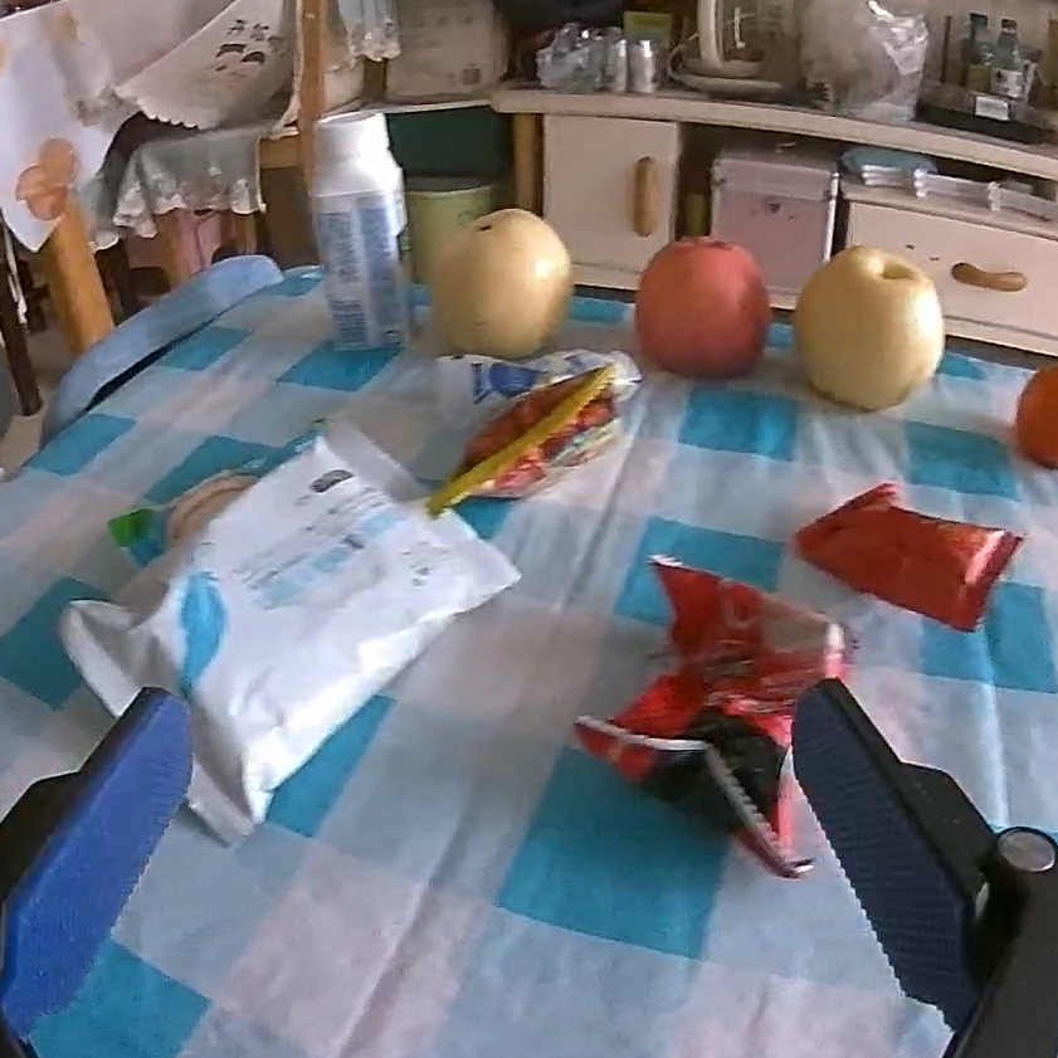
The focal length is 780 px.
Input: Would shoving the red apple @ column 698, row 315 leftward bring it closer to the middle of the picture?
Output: Yes
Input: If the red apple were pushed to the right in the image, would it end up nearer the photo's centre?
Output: No
